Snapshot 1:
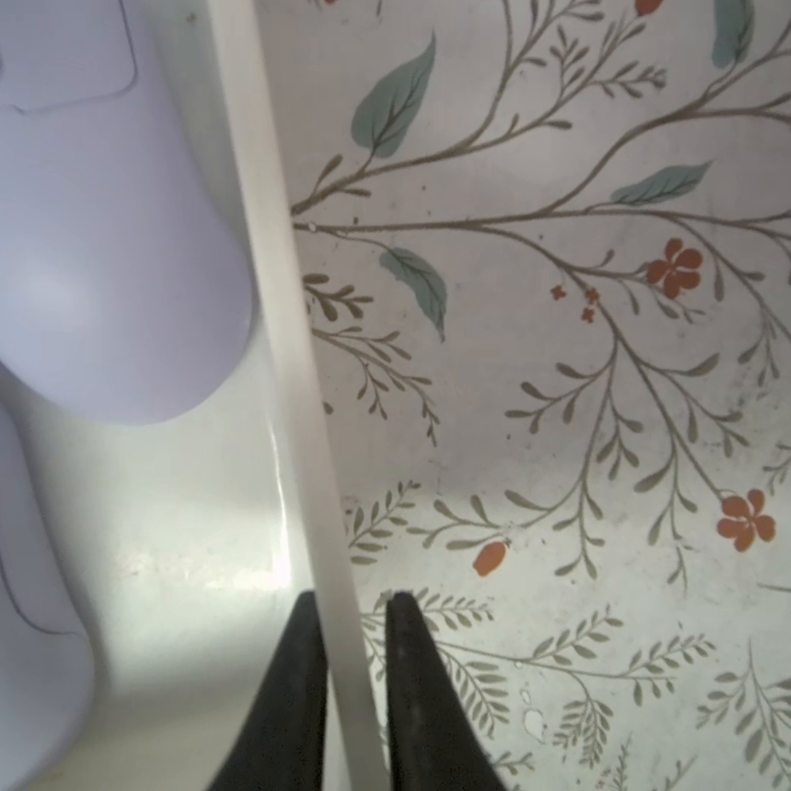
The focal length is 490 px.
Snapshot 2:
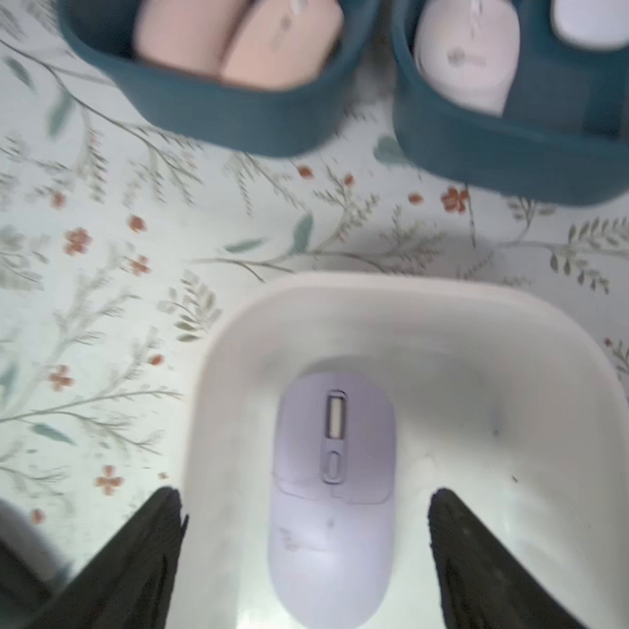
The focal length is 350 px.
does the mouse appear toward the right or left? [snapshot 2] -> Right.
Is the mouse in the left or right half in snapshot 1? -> Left.
